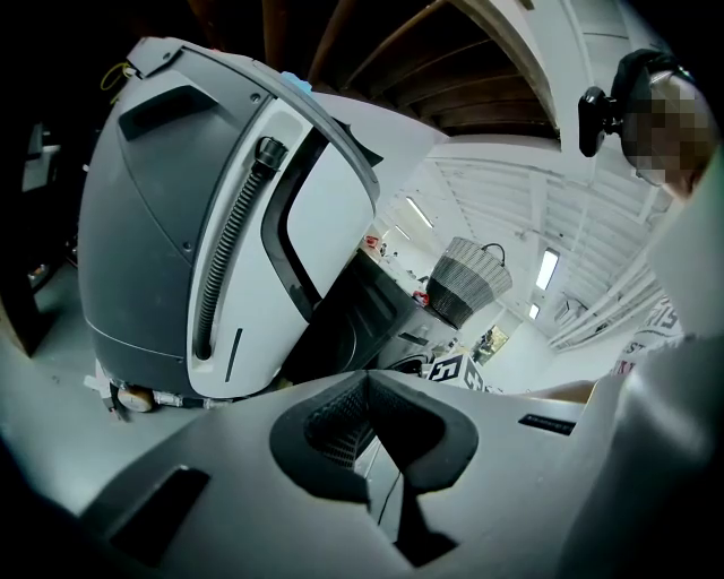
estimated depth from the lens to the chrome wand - Not in this picture.
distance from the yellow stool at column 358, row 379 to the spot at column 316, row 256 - Not in this picture.
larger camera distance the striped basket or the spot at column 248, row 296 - The striped basket.
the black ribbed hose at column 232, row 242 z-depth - 0.24 m.
